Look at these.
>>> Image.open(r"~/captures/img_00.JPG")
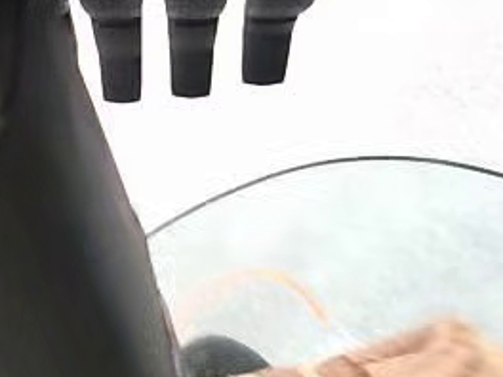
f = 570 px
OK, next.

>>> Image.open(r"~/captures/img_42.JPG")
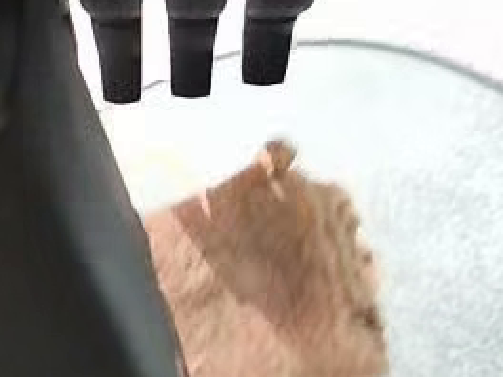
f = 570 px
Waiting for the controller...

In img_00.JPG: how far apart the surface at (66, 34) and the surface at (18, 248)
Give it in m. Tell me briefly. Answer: Around 0.027 m, point to point.
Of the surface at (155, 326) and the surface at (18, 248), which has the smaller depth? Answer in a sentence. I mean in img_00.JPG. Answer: Pretty sure it's the surface at (18, 248).
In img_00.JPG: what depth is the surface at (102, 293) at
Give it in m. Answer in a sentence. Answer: I'd say 0.078 m.
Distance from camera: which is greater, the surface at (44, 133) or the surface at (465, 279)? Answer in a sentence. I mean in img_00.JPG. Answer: My answer is the surface at (465, 279).
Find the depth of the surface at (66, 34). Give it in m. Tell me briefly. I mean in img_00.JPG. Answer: 0.067 m or so.
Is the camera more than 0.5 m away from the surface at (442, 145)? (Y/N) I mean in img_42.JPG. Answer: Y
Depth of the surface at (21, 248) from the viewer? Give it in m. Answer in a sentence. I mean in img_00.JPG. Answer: That's 0.065 m.
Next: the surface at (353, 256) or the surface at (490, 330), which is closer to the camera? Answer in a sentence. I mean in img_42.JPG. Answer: I'd say the surface at (353, 256).
